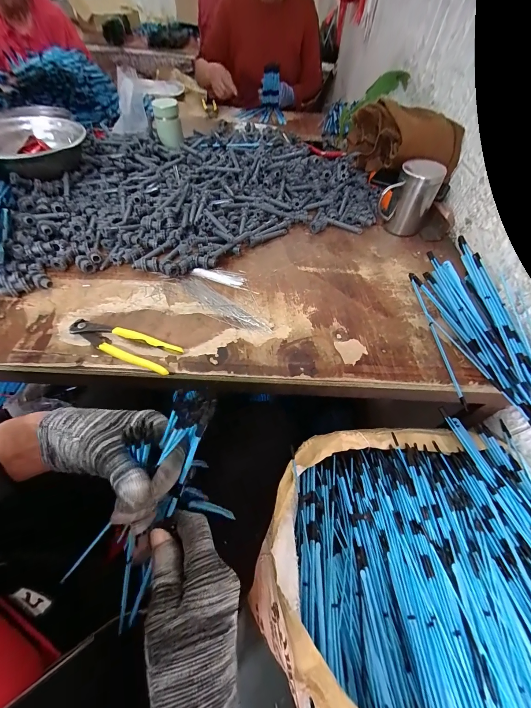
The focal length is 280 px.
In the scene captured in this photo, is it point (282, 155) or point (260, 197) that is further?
point (282, 155)

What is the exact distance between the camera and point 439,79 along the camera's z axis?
70.5cm

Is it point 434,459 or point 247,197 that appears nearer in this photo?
point 434,459

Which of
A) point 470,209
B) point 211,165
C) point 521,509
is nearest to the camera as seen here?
point 521,509

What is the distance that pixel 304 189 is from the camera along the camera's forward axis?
0.68 m

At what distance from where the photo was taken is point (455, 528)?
34.1 centimetres

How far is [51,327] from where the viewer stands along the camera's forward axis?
419 mm

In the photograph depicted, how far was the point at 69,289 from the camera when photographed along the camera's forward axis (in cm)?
46.9

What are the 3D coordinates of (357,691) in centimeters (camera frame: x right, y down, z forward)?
(9.7, 35.4, 29.6)

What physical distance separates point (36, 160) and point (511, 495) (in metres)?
0.95

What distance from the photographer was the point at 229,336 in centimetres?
43.0

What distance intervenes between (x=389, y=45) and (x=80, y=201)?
123.5cm

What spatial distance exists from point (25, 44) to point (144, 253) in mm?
1276

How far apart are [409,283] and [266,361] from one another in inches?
12.53

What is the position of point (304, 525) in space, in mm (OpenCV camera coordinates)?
(53, 232, 381)

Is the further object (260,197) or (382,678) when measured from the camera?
(260,197)

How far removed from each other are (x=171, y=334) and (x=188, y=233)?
0.25m

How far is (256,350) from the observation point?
1.370ft

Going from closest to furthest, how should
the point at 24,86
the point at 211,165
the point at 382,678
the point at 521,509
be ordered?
the point at 382,678
the point at 521,509
the point at 211,165
the point at 24,86

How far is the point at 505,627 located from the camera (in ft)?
0.96

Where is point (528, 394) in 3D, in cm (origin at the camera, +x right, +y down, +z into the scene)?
(33.1, 5.0, 35.5)

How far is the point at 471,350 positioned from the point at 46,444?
53.2cm

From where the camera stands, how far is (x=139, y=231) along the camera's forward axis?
0.55 meters
